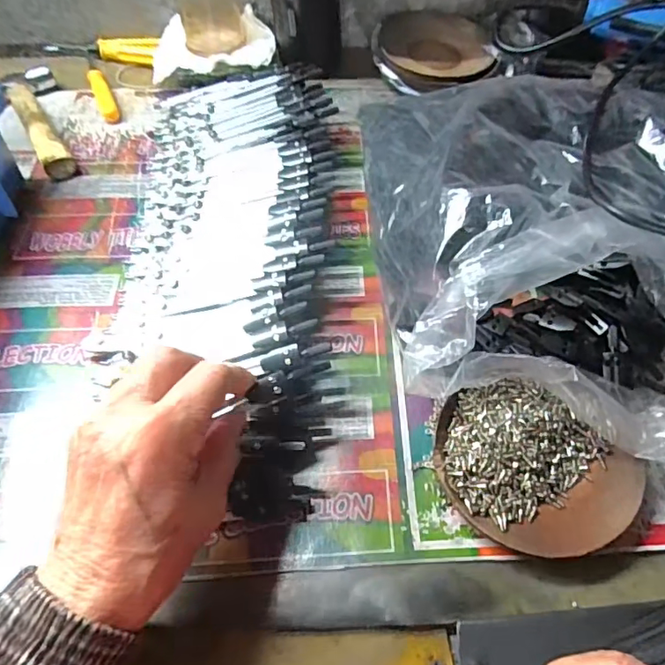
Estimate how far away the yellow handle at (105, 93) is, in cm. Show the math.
Opposite edges: (92, 68), (114, 124)
Physical size ~ 5.6 cm
Apparent size = sqrt((114 - 92)**2 + (124 - 68)**2) = 60 px
Focal length ~ 530 px
Depth = focal length * physical size / apparent size = 530 * 5.6 / 60 = 49.5 cm
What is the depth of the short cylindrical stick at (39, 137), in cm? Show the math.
Opposite edges: (15, 82), (66, 180)
Physical size ~ 9.7 cm
Apparent size = sqrt((66 - 15)**2 + (180 - 82)**2) = 110 px
Depth = focal length * physical size / apparent size = 530 * 9.7 / 110 = 46.7 cm
